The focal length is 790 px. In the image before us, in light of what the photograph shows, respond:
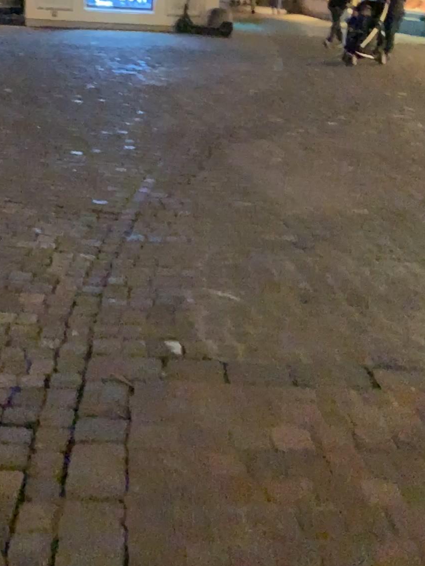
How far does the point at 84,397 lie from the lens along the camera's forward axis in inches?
96.2

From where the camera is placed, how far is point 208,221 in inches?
160

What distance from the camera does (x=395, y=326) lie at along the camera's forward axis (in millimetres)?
3017

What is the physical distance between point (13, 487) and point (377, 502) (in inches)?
35.7

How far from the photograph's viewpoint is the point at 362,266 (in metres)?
3.57

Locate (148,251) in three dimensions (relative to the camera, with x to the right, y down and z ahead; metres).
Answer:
(-0.29, -0.14, 3.64)

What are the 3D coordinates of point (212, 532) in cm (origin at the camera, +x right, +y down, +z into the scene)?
(0, 58, 191)

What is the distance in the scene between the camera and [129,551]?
184 centimetres

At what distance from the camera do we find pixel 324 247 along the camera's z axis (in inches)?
149

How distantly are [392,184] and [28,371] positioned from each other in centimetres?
297

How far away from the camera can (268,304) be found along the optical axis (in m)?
3.16

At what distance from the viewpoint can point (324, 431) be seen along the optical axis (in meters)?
2.34

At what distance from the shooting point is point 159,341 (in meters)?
2.82

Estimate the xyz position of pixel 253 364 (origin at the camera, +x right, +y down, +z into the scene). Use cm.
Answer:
(14, 27, 270)
